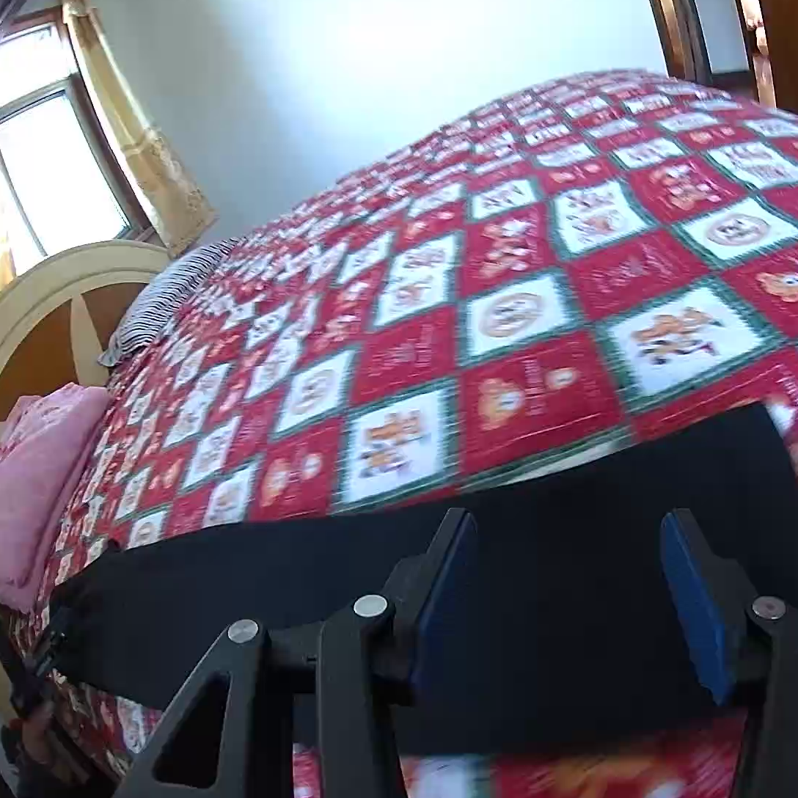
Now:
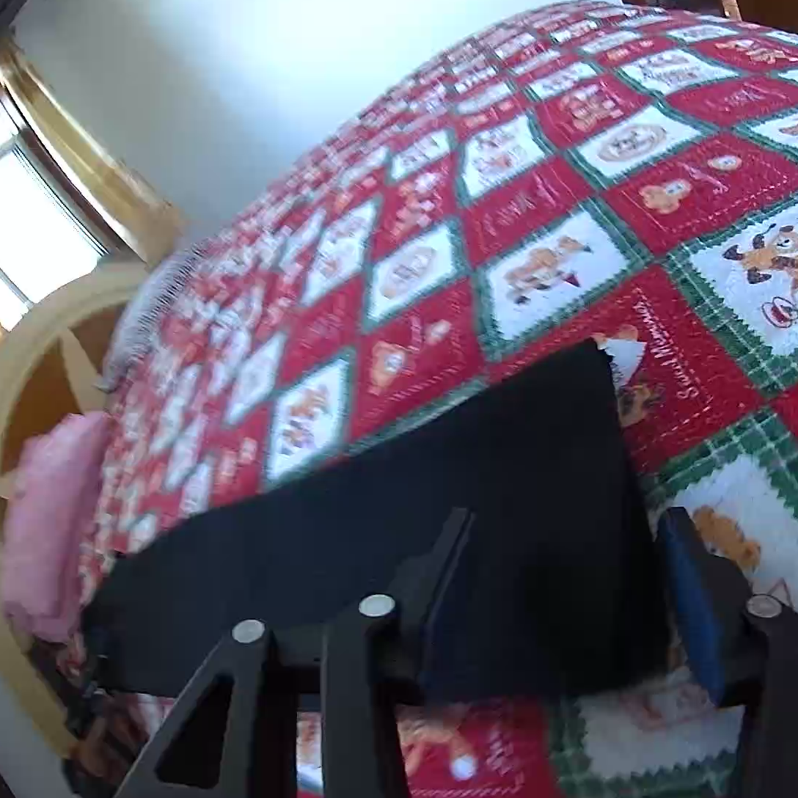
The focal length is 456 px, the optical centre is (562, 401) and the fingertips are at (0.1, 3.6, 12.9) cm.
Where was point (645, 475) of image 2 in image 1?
out of view
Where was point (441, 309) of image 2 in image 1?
[561, 357]
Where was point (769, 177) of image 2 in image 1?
out of view
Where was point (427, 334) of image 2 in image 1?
[548, 379]
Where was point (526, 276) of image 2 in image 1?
[655, 339]
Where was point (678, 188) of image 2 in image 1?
[796, 281]
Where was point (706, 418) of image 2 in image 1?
out of view
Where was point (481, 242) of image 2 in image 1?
[595, 298]
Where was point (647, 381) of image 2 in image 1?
out of view
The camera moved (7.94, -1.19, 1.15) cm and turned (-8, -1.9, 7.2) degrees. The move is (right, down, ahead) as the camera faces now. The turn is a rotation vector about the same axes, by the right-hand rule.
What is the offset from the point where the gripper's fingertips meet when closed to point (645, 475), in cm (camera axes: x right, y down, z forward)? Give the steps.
Same point in image 1: out of view, so can't triangulate
Depth: about 14.0 cm
Right of the camera = (x - centre x) * depth / focal length = (645 - 562) * 14.0 / 456 = 2.5 cm
Down from the camera = (y - centre y) * depth / focal length = (475 - 401) * 14.0 / 456 = 2.3 cm
Offset = (right, down, depth) - fingertips = (2.5, 2.3, 14.0) - (0.1, 3.6, 12.9) = (2.4, -1.3, 1.1) cm
Between the fingers? maybe
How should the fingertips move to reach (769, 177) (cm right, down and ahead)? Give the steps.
Same point in image 1: out of view, so can't triangulate
Depth: about 19.6 cm
Right of the camera: about 10.7 cm
Down from the camera: about -11.6 cm
Offset = (right, down, depth) - fingertips = (10.7, -11.6, 19.6) - (0.1, 3.6, 12.9) = (10.6, -15.2, 6.7) cm
Between the fingers? no
